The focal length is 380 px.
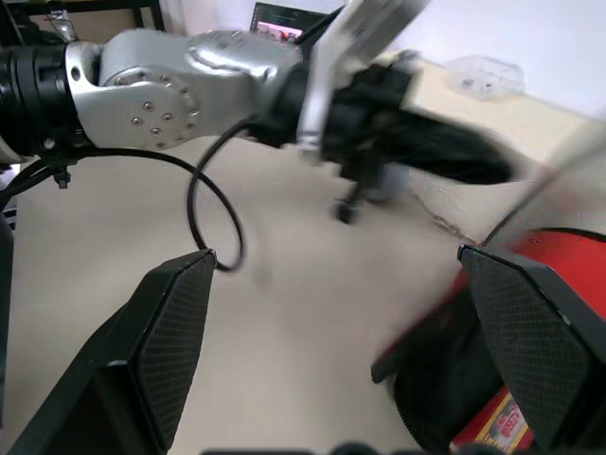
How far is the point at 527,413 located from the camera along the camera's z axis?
0.246ft

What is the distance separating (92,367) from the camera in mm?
59

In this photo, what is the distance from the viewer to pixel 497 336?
8.7cm

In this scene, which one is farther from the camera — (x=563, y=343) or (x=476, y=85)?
(x=476, y=85)

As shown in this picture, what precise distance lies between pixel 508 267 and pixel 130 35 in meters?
0.21

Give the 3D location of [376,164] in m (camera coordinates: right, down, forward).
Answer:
(0.045, -0.036, 0.214)

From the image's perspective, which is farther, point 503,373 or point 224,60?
point 224,60

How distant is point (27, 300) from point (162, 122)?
0.19 meters

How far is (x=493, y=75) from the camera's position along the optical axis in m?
0.62

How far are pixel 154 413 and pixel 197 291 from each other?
0.03 metres

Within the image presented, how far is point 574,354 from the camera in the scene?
0.06 m

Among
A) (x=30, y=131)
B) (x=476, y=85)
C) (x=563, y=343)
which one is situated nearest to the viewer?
(x=563, y=343)

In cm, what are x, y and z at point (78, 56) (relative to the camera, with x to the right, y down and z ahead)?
(-11.4, -8.9, 19.1)

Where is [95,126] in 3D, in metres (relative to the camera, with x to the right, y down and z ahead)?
(-0.112, -0.056, 0.204)

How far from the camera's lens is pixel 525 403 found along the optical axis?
7.6cm

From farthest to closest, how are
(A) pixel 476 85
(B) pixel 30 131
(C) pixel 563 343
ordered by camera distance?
(A) pixel 476 85
(B) pixel 30 131
(C) pixel 563 343

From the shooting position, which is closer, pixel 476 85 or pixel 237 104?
pixel 237 104

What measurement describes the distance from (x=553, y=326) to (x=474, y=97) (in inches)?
24.25

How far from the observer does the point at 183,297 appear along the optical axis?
3.13 inches

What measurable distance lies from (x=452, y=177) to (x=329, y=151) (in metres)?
0.07

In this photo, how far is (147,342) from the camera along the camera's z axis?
0.06 meters

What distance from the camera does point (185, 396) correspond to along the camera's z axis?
8.0 cm

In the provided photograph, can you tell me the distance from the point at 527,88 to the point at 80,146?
65.0 cm
